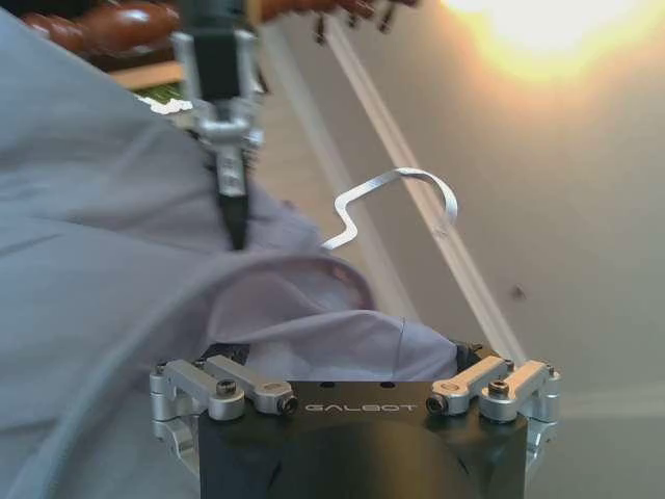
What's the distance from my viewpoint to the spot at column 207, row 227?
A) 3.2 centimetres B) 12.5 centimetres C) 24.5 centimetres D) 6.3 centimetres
C
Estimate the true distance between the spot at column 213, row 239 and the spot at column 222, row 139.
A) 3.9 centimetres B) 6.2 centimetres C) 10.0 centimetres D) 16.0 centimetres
B
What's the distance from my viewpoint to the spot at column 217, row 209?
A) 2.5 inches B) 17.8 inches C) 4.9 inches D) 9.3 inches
D
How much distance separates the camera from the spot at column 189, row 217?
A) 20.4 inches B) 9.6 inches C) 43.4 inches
B
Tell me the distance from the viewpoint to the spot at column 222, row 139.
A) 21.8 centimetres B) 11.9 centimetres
A
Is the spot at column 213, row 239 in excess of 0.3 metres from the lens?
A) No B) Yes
A
